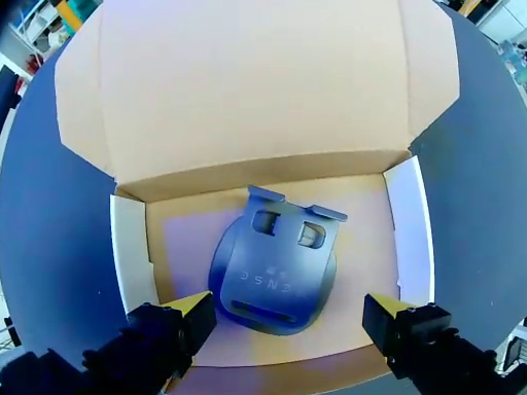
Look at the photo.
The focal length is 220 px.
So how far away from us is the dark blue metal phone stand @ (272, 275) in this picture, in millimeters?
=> roughly 122 mm
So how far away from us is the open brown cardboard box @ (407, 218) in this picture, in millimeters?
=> roughly 131 mm
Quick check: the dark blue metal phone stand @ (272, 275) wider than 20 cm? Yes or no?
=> no
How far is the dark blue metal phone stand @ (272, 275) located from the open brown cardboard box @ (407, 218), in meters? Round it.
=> roughly 0.10 m
